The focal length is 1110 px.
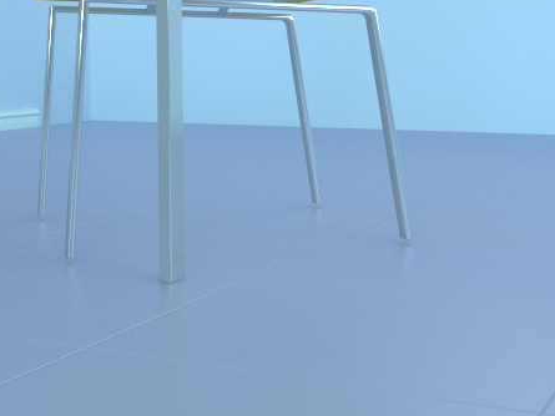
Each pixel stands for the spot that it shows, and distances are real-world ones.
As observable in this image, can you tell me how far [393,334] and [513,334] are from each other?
0.11 m

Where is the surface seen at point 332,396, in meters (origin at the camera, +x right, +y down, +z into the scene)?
(0.04, 0.14, 0.85)

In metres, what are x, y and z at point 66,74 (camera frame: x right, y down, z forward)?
(-0.75, -0.48, 3.87)

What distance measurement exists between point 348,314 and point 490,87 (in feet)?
7.71

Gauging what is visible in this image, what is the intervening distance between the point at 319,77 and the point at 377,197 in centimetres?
169

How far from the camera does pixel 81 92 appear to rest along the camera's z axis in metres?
1.33

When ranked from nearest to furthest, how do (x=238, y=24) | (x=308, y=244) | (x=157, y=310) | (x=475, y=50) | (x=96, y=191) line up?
(x=157, y=310), (x=308, y=244), (x=96, y=191), (x=475, y=50), (x=238, y=24)

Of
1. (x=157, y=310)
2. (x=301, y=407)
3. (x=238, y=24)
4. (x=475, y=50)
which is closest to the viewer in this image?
(x=301, y=407)

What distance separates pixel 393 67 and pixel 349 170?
1.18m

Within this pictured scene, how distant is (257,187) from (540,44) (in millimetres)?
1483

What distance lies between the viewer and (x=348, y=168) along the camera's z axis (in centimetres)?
239

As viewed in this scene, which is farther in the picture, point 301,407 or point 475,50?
point 475,50

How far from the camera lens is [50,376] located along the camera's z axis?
886 mm

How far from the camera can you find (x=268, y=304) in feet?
3.74

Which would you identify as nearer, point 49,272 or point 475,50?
point 49,272

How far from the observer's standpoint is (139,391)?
851mm

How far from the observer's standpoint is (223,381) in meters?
0.88

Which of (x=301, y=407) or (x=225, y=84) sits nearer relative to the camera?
(x=301, y=407)

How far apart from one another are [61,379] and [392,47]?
271 cm

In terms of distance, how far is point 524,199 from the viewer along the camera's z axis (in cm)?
191

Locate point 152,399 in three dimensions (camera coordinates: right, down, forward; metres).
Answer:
(-0.09, 0.14, 0.83)

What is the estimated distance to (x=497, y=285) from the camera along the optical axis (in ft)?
4.05

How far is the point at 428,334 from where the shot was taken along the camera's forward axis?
3.38 ft
